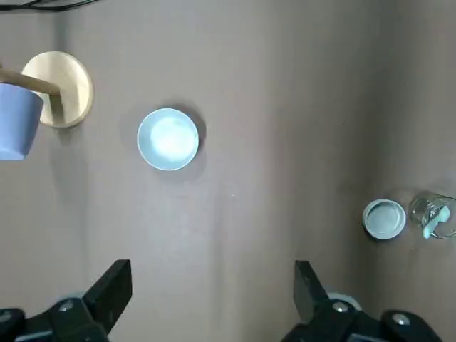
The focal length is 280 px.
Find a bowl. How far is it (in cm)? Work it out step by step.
Location: (167, 139)
Edge pixels: (167, 108), (167, 170)
Size in pixels = 170 − 108 = 62 px
Real size ≈ 12.3 cm
Distance from the camera = focal length × real size / size in pixels = 280 × 12.3 / 62 = 55.5 cm
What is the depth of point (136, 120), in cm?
57.4
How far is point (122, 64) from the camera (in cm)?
55.9
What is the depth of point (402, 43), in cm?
53.7
